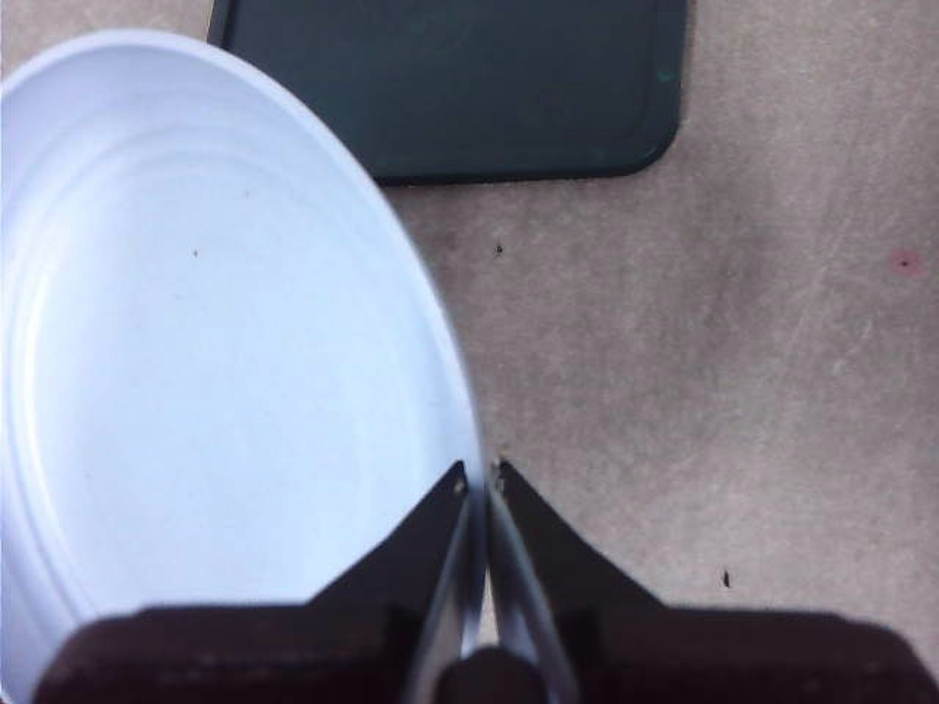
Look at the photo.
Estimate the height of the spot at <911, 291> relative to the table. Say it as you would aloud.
Zero inches.
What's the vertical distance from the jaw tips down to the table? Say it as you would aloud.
Six inches.
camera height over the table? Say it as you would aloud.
Eleven inches.
